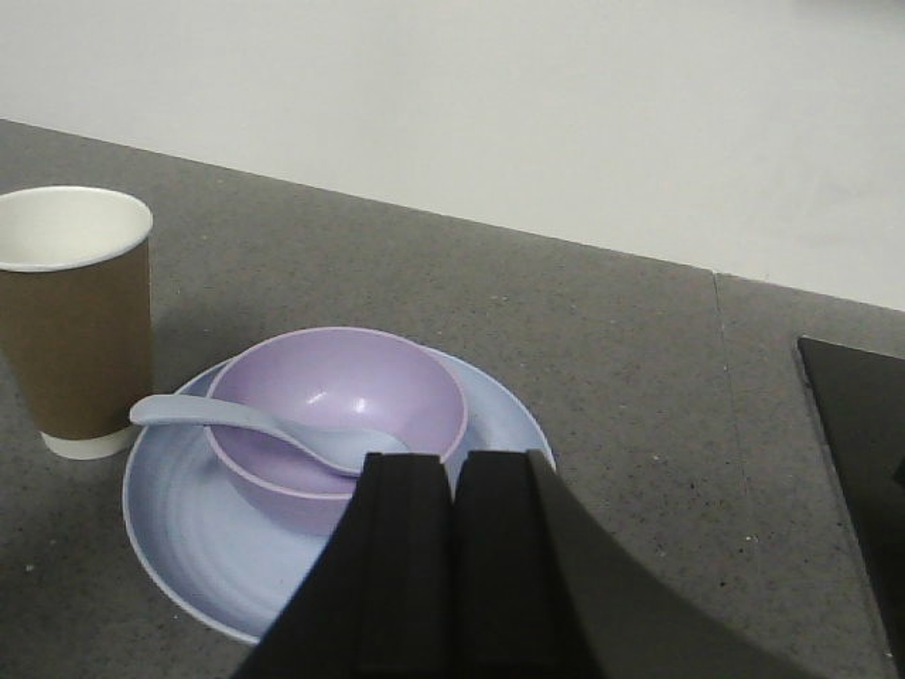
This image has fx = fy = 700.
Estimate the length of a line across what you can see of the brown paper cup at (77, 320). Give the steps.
Physical size ≈ 14.9 cm
Endpoints: (77, 187), (77, 460)
Apparent size = 460 − 187 = 273 px
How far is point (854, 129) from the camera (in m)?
0.589
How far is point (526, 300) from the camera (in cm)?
58.7
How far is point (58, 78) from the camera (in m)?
0.756
